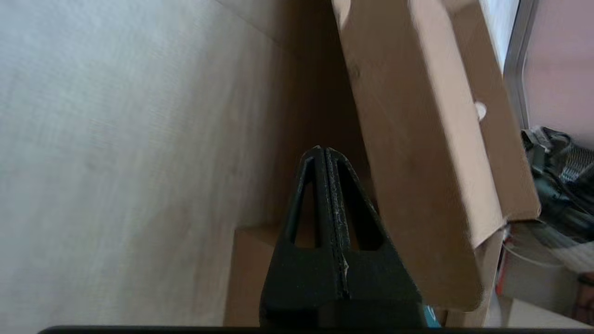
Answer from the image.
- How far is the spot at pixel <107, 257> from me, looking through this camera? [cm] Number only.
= 16.9
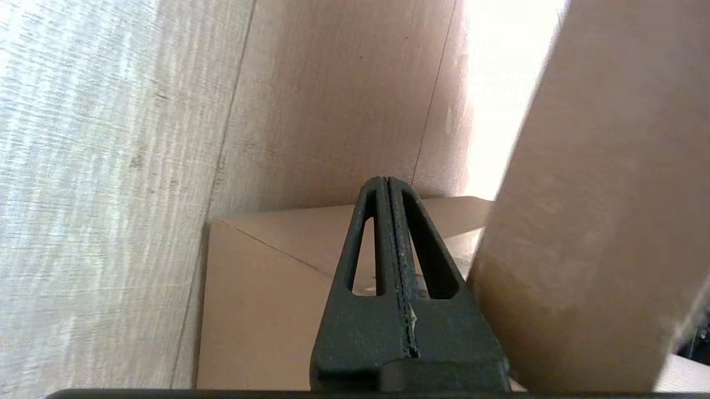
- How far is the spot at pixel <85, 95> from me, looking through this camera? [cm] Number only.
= 16.4
